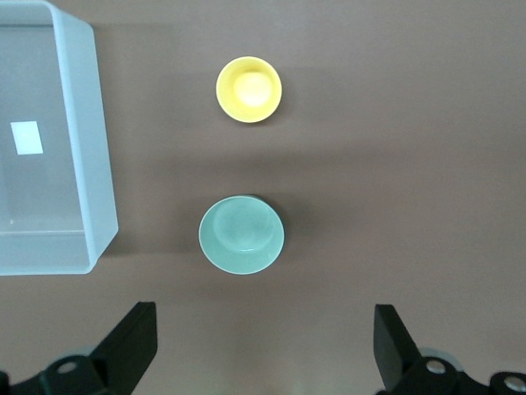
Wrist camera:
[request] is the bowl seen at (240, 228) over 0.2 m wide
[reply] No
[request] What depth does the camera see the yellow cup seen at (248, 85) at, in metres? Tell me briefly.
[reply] In this image, the depth of the yellow cup seen at (248, 85) is roughly 0.514 m.
